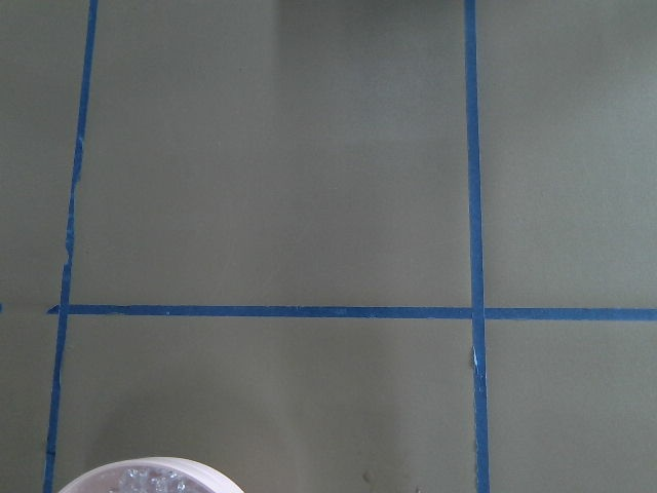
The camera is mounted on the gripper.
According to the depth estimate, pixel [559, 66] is 0.436 meters from the camera.
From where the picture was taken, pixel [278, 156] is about 0.466 meters away.
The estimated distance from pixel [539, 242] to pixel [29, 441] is 0.521 meters.
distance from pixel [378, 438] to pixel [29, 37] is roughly 0.568 meters
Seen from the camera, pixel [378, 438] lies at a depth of 0.415 meters.
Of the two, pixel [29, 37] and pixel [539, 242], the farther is pixel [29, 37].
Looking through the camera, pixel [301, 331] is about 0.439 meters away.
